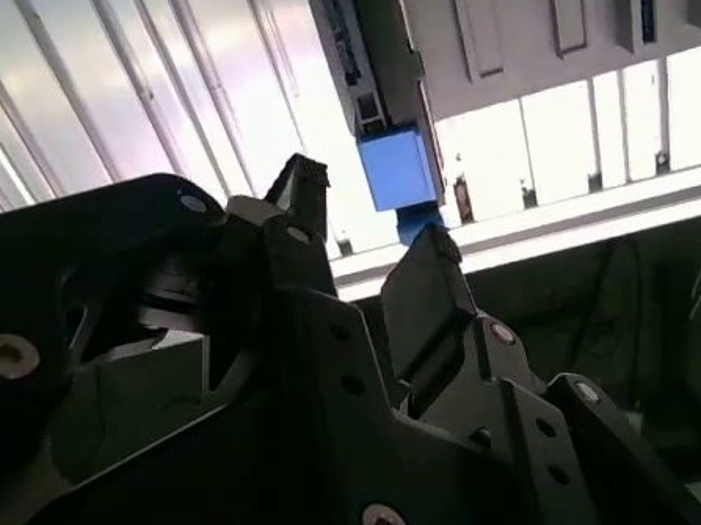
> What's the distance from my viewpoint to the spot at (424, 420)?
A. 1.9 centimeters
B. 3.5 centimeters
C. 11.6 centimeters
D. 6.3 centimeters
C
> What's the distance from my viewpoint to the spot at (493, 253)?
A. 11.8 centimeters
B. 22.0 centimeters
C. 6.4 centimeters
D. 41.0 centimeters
D
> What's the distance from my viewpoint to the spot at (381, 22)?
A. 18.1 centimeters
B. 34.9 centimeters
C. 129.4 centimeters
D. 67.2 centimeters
A
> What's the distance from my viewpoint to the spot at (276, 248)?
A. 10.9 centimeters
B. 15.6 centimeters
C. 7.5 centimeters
A
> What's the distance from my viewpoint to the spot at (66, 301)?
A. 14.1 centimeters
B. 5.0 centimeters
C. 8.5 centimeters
C
